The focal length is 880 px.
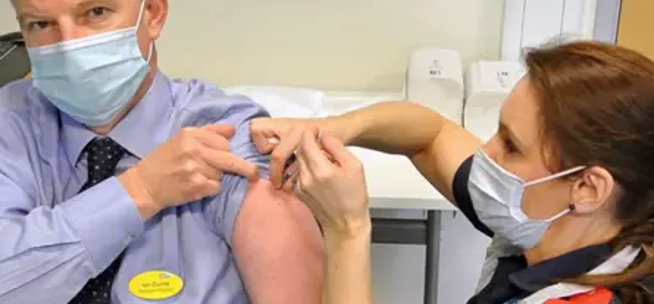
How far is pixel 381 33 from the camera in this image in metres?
2.64

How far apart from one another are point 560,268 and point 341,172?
14.0 inches

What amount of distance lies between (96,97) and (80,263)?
284 millimetres

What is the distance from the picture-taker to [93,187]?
136 centimetres

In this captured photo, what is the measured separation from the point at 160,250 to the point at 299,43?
4.43 feet

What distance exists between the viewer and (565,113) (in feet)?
4.08

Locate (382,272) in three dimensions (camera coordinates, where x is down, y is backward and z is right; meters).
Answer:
(0.40, -2.94, 0.18)

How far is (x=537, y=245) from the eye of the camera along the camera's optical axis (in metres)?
1.41

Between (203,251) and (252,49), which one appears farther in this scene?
(252,49)

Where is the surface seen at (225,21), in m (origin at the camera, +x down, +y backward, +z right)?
(-0.39, -2.65, -0.31)

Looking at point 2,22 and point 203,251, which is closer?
point 203,251

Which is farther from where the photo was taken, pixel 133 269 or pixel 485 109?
pixel 485 109

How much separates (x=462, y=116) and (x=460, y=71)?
134mm

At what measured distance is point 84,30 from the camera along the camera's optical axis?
4.63 ft

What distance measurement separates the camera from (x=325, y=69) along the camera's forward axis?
2706 mm

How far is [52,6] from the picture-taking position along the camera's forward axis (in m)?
1.37

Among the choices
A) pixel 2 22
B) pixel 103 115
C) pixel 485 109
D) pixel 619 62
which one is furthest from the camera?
pixel 2 22

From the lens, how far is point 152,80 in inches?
59.4

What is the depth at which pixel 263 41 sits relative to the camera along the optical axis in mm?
2676

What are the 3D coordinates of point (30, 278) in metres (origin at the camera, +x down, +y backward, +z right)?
(0.18, -1.29, -0.43)

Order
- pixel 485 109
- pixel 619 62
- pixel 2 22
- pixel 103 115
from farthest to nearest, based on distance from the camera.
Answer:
1. pixel 2 22
2. pixel 485 109
3. pixel 103 115
4. pixel 619 62

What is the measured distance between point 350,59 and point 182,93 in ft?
3.91

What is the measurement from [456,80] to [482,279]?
0.85 m
